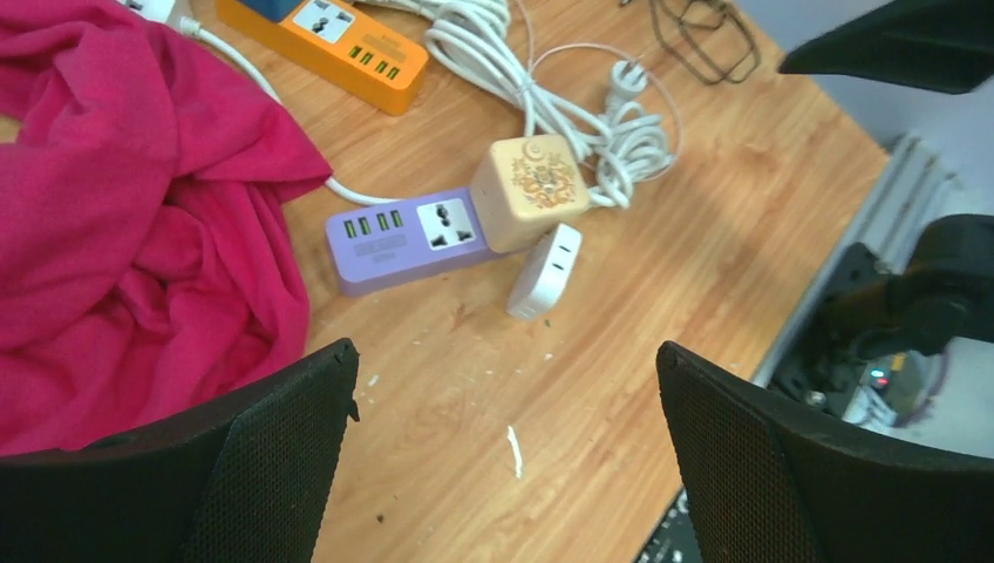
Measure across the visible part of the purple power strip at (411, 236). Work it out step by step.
Actual span: about 5.3 cm
Endpoints: (402, 200), (421, 276)
Span in the image = sqrt((421 - 402)^2 + (276 - 200)^2) = 78 px
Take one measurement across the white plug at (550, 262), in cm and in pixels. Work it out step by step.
Actual span: about 6.5 cm
Endpoints: (524, 319), (568, 226)
Span in the image = sqrt((568 - 524)^2 + (319 - 226)^2) = 103 px
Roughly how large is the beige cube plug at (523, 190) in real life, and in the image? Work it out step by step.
Actual span: about 7.2 cm
Endpoints: (475, 206), (579, 172)
Span in the image = sqrt((579 - 475)^2 + (206 - 172)^2) = 109 px
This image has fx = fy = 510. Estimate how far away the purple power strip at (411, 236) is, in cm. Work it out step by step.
Distance from the camera = focal length * actual span / span in the image = 510 * 5.3 / 78 = 34.7 cm
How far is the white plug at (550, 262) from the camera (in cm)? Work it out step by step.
Distance from the camera = focal length * actual span / span in the image = 510 * 6.5 / 103 = 32.2 cm
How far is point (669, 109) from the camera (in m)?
0.495
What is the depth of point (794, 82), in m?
0.568
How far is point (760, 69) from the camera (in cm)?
55.7
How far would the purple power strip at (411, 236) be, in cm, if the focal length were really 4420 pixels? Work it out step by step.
Distance from the camera = focal length * actual span / span in the image = 4420 * 5.3 / 78 = 300.3 cm
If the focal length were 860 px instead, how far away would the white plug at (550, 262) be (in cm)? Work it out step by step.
Distance from the camera = focal length * actual span / span in the image = 860 * 6.5 / 103 = 54.3 cm
